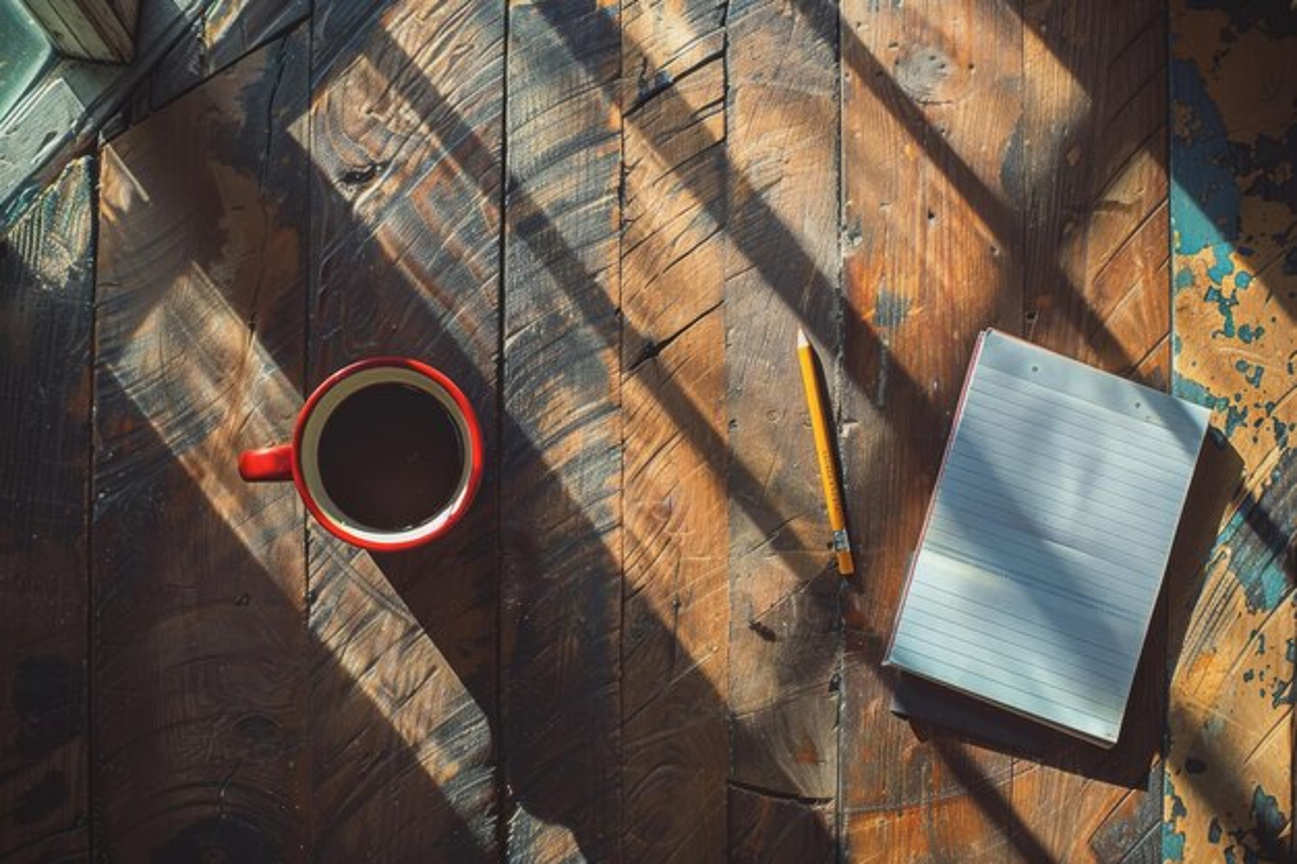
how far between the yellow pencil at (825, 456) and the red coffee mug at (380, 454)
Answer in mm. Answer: ~242 millimeters
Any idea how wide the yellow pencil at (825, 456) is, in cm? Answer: I'd put it at 0.7 centimeters.
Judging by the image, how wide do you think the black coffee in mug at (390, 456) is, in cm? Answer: I'd estimate 7.9 centimeters.
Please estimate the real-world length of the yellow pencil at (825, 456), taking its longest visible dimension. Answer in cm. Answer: 13.7 centimeters or so.
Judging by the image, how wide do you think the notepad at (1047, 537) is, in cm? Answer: Roughly 12.9 centimeters.
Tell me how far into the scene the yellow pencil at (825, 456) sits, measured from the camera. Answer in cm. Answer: The depth is 117.4 centimeters.
